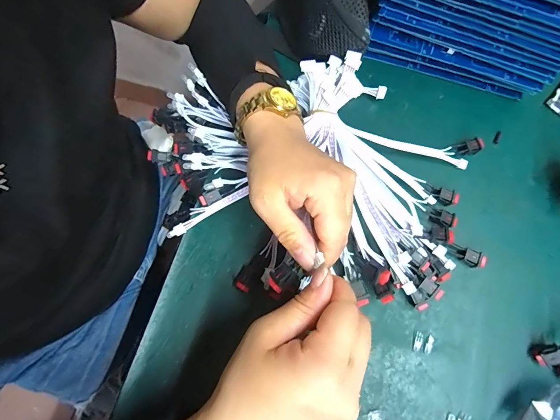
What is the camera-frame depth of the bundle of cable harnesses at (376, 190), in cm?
29.7
